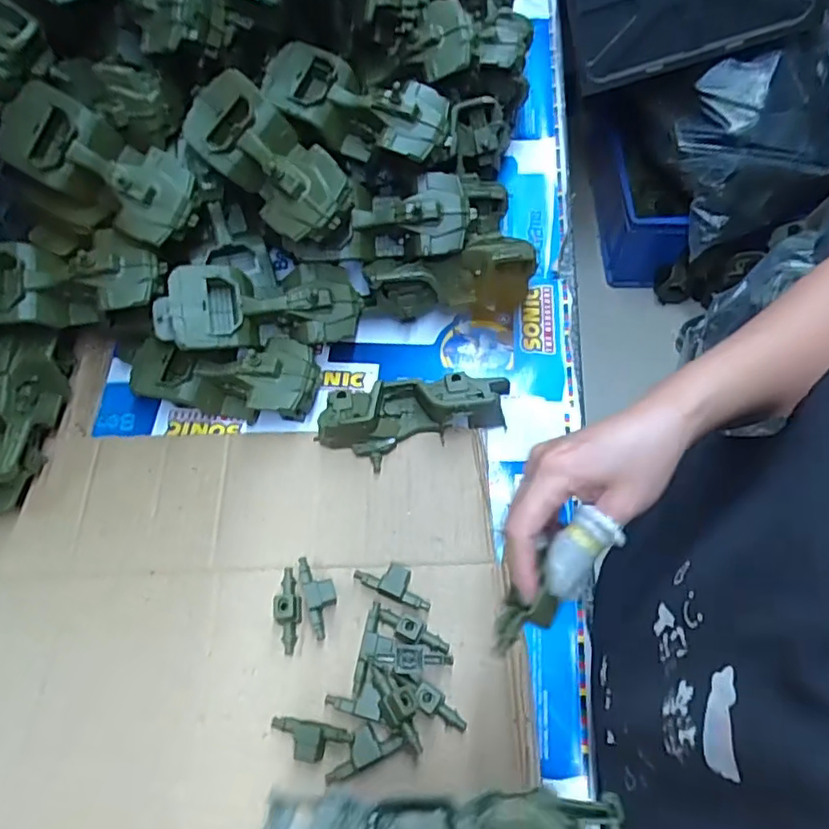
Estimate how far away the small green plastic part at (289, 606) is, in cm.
50.5
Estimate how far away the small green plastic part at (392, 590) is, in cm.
51.2
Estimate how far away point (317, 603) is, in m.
0.500
